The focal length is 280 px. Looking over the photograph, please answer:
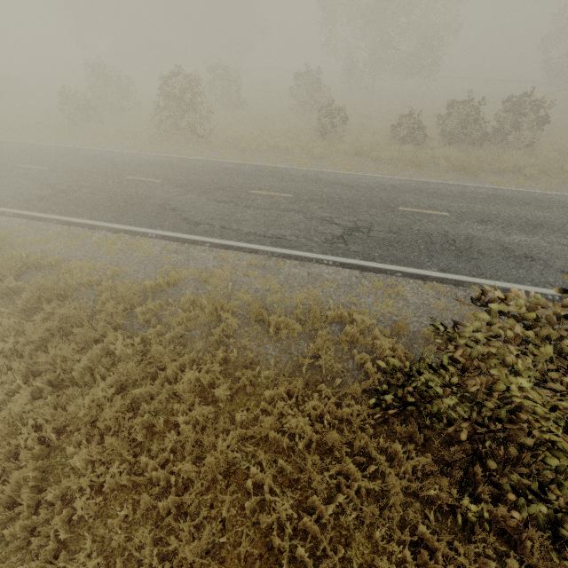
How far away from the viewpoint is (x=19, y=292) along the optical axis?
24.4ft

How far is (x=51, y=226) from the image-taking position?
9.87m

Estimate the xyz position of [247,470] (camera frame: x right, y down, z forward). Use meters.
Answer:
(-0.60, 3.02, 4.60)

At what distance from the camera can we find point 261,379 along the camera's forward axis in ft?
19.0

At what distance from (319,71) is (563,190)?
59.6 feet

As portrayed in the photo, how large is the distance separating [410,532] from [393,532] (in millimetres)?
244

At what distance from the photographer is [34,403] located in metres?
4.96

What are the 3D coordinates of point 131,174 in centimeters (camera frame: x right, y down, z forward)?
(-693, -499, 1292)

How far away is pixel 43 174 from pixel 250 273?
1201cm

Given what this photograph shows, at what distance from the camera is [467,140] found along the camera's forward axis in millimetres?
16625

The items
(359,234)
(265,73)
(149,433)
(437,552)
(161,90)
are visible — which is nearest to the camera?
(437,552)

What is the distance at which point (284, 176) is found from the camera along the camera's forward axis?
1308 centimetres

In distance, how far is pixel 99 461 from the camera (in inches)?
178

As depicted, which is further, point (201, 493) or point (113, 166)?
point (113, 166)

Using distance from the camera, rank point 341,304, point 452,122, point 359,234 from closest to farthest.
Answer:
point 341,304 → point 359,234 → point 452,122

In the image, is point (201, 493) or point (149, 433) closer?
point (201, 493)

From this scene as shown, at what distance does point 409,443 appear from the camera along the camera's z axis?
4.94 m

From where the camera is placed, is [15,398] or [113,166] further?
[113,166]

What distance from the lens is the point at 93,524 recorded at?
4.08 metres

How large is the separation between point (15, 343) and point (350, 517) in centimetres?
686

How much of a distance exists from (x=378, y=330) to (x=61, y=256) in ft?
30.6
